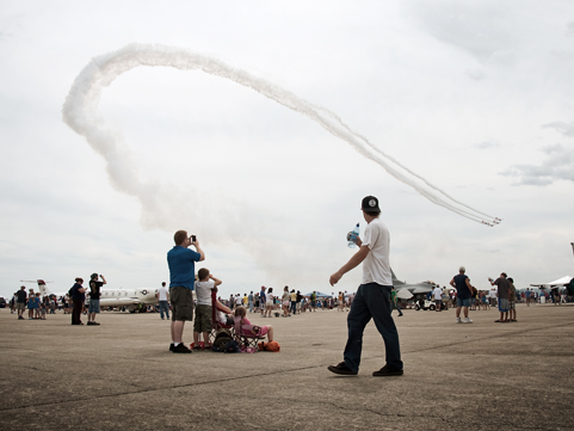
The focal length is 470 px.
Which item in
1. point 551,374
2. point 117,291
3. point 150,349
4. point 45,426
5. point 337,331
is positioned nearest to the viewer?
point 45,426

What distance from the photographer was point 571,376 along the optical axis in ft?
14.7

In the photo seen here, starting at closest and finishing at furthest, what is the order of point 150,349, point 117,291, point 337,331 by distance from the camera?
point 150,349 < point 337,331 < point 117,291

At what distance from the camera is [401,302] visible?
4035cm

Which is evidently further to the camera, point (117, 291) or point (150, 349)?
point (117, 291)

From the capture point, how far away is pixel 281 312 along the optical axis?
3732 cm

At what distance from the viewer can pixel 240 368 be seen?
573 cm

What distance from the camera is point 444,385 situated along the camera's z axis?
13.9 feet

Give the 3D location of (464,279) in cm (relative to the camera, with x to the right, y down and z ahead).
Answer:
(623, 227, 1620)

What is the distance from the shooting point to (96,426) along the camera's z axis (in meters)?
3.12

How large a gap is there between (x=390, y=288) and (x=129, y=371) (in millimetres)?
3040

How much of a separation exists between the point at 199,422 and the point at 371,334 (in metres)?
9.07

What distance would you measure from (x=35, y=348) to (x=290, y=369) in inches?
202

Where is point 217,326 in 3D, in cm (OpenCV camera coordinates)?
(-122, 199, 861)

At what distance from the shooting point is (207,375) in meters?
5.16

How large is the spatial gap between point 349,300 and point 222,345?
42626mm

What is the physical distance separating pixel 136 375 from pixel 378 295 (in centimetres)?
270

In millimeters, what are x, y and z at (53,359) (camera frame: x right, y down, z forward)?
(-3081, 1914, 6534)

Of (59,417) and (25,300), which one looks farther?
(25,300)

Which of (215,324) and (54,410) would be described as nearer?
(54,410)

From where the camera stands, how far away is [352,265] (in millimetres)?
5017

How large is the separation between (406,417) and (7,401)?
10.1ft

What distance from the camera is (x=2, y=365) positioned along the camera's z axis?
5932 millimetres
